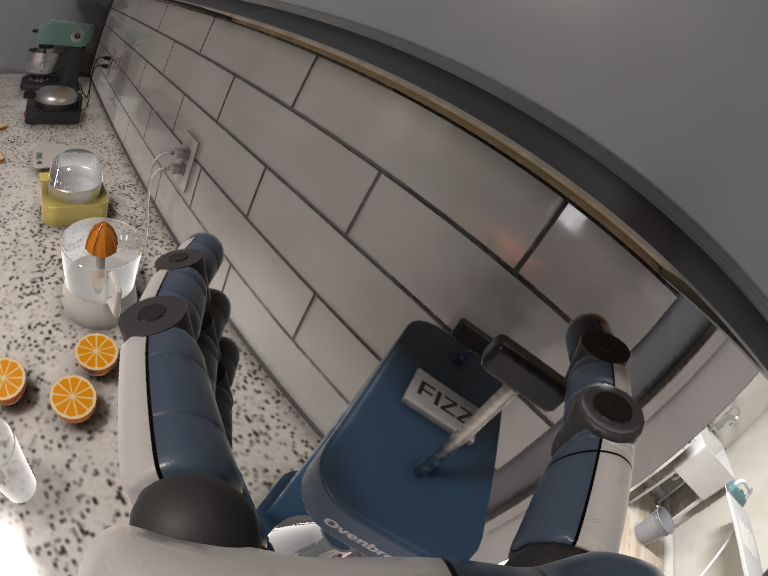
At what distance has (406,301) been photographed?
467 mm

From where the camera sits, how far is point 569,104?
0.06 meters

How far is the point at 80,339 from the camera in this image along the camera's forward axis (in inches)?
17.56

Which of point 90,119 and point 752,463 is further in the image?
point 752,463

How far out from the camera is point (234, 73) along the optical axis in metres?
0.61

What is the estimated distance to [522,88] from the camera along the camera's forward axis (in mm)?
66

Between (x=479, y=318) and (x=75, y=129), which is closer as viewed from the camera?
(x=479, y=318)

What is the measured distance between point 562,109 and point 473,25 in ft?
0.10

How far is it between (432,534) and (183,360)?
17.0 centimetres

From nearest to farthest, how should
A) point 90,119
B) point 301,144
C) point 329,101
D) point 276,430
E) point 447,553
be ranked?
point 447,553
point 329,101
point 301,144
point 276,430
point 90,119

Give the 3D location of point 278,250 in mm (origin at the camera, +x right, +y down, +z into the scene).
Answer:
(-175, -62, 588)

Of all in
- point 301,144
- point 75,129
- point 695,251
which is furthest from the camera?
point 75,129

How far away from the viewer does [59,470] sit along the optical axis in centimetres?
31.2

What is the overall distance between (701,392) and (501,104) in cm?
38.3

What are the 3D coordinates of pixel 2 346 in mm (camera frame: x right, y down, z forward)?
(-631, 97, 363)

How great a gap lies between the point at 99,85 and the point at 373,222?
1871mm

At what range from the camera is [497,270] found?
39.4 centimetres

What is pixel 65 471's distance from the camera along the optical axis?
318 mm

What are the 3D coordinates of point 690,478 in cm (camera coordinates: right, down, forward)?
(248.5, 154.5, 194.0)

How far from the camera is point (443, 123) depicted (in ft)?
1.31

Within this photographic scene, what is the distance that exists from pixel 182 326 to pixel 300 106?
1.775ft

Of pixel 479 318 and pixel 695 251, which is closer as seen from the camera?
pixel 695 251

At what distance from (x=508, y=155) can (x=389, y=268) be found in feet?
0.67
